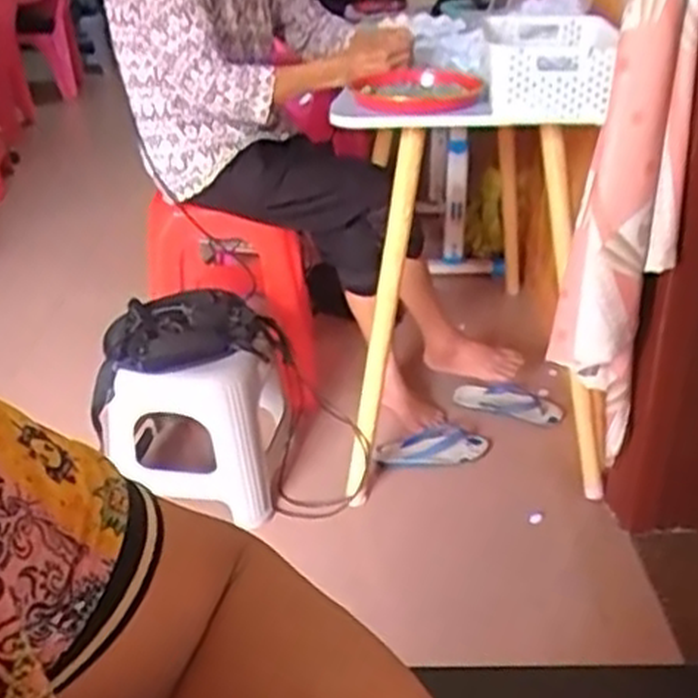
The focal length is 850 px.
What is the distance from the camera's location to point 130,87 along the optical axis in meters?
1.59

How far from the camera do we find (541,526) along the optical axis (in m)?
1.63

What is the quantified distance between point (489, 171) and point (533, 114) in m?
1.19

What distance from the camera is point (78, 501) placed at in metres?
0.29

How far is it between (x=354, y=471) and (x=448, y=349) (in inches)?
15.77

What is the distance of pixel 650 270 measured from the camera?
1.26 metres

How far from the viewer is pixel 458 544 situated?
1680 mm

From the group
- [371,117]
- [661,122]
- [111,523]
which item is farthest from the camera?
[371,117]

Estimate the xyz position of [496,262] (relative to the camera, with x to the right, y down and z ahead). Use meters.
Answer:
(0.437, -0.254, 2.506)

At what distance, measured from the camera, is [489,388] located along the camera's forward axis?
6.363 feet

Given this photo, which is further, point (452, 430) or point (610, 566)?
point (452, 430)

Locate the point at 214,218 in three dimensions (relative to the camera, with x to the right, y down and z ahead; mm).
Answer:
(-260, -251, 1663)

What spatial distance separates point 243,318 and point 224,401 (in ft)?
0.51

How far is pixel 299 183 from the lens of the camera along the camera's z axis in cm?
168.4

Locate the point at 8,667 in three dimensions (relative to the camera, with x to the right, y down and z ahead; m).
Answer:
(-0.100, 0.094, 0.251)

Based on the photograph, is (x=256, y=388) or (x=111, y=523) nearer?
(x=111, y=523)

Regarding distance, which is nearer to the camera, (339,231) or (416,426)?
(339,231)

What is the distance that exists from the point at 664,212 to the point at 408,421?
2.684ft

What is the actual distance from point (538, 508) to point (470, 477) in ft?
0.49

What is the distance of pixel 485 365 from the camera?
6.182 ft

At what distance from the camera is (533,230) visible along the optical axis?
92.22 inches

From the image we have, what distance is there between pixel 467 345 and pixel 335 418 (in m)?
0.41

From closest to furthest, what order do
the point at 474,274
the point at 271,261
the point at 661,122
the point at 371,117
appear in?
the point at 661,122 → the point at 371,117 → the point at 271,261 → the point at 474,274
